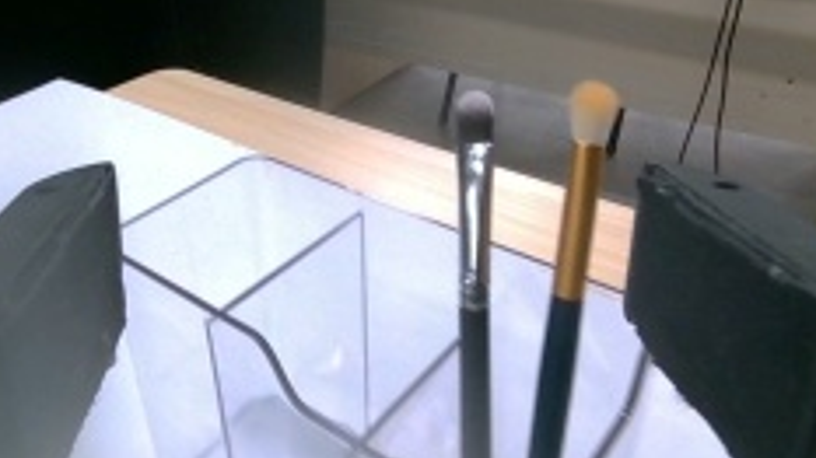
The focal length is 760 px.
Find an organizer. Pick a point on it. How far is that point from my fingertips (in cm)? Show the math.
Where the fingertips would meet: pixel (370, 220), depth: about 11.2 cm
Organizer: pixel (341, 396), depth: about 23.2 cm
Forward = object depth - fingertip depth = 23.2 - 11.2 = 12.0 cm
Right of the fingertips: about 0.1 cm
Down from the fingertips: about 6.3 cm
Distance = sqrt(forward^2 + right^2 + down^2) = sqrt(12.0^2 + 0.1^2 + 6.3^2) = 13.6 cm
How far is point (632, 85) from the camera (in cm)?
140.7
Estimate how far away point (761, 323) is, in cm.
7.6
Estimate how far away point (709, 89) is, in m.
1.313
